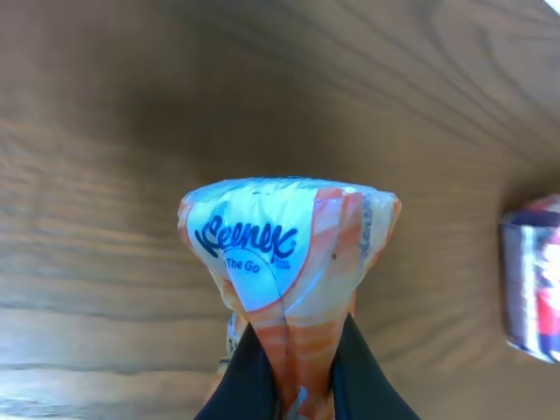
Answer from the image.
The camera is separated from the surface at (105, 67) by 17 centimetres.
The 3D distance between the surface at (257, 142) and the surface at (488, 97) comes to 23 centimetres.
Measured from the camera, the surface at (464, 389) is 32 centimetres away.
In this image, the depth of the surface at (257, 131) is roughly 21 centimetres.
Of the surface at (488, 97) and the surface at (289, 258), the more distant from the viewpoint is the surface at (488, 97).
